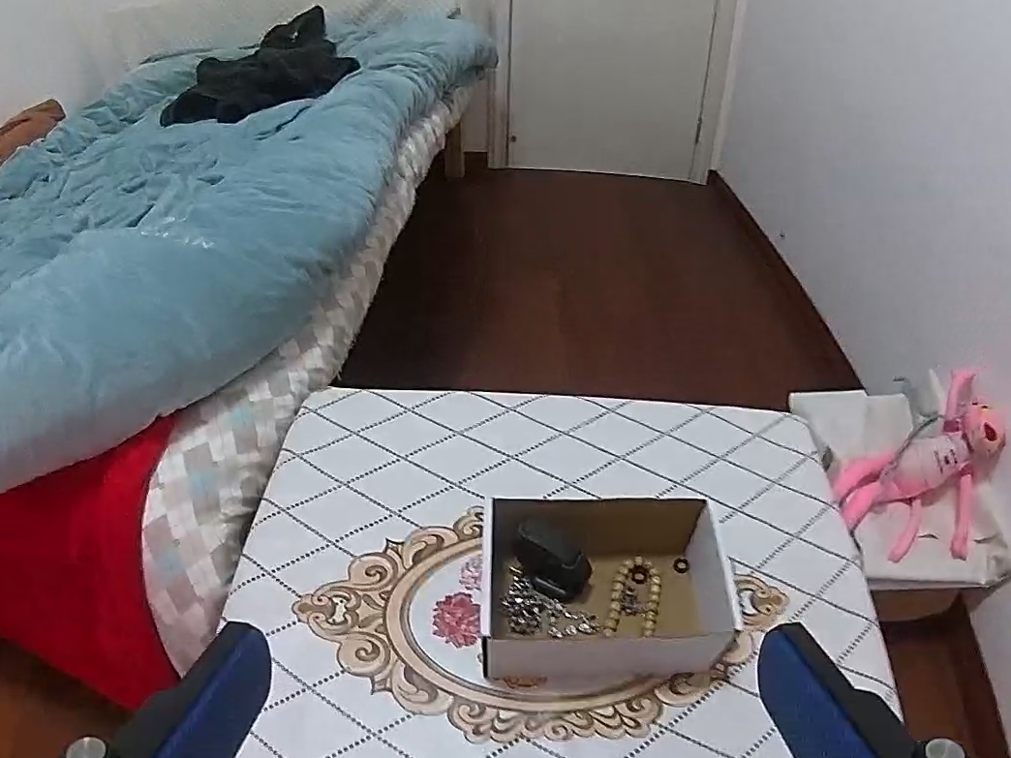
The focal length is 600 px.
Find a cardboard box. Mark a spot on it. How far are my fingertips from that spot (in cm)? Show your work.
Where the fingertips would meet: pixel (509, 607), depth ≈ 13.1 cm
Cardboard box: pixel (696, 619), depth ≈ 45.7 cm
Forward = object depth - fingertip depth = 45.7 - 13.1 = 32.6 cm
Right of the fingertips ≈ 15.2 cm
Down from the fingertips ≈ 10.1 cm
Straight-line distance = √(forward² + right² + down²) = √(32.6² + 15.2² + 10.1²) = 37.4 cm
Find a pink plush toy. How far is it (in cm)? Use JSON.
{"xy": [970, 439], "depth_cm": 77.7}
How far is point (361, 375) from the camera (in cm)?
134.3
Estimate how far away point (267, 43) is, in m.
1.399
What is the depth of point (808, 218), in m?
1.487
